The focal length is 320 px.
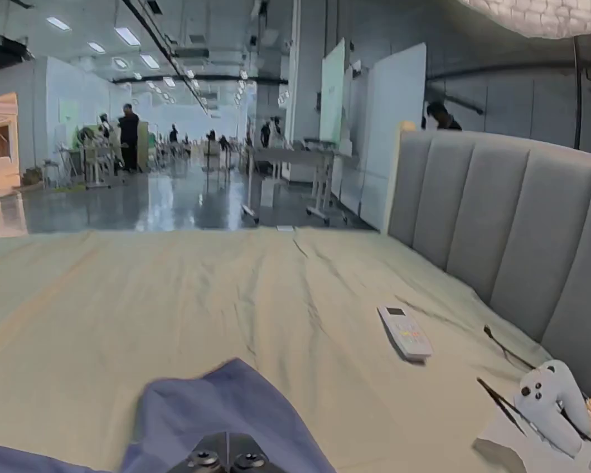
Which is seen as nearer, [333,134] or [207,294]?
[207,294]

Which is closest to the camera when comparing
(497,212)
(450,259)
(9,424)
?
(9,424)

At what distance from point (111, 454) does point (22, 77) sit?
8.018 meters

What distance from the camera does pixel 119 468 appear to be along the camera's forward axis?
0.593 ft

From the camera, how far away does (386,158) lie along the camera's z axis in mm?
3034

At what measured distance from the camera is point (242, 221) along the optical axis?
3.089 metres

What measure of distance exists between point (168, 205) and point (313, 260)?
3336 mm

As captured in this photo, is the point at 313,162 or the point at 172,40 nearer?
the point at 313,162

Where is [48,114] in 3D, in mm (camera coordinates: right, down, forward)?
(-4844, -2856, 4955)

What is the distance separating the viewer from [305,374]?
1.135 ft

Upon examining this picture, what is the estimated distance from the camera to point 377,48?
663.3cm

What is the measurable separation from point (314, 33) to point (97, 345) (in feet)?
21.136

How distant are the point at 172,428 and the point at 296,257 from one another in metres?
0.525

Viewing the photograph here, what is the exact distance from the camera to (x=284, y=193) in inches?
195.01

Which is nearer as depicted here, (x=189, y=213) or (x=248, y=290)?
(x=248, y=290)

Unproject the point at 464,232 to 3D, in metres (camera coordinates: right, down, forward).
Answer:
(0.396, -0.025, 0.689)

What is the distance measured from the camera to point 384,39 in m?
6.582

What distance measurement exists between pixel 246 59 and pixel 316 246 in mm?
7357

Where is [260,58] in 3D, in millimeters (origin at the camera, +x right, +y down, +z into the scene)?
(-597, -4087, 6623)

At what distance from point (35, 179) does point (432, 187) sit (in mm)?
7090

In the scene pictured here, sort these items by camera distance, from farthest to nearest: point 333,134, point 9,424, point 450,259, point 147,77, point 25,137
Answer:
point 147,77 → point 25,137 → point 333,134 → point 450,259 → point 9,424

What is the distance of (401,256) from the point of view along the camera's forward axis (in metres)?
0.820

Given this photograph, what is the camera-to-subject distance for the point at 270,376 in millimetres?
333
